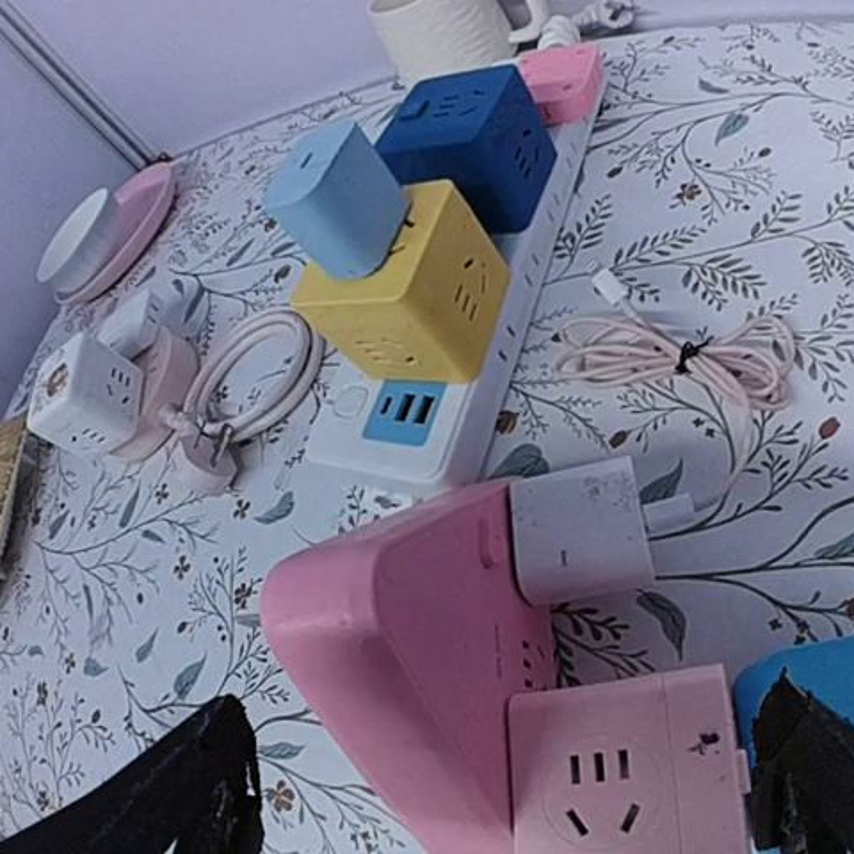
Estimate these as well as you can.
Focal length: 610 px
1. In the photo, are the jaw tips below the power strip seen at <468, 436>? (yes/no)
yes
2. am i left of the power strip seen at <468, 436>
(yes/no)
no
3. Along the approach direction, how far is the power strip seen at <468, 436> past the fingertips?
16cm
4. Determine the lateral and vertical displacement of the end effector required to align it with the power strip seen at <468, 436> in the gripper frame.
left by 1cm and down by 2cm
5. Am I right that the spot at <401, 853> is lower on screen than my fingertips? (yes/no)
yes
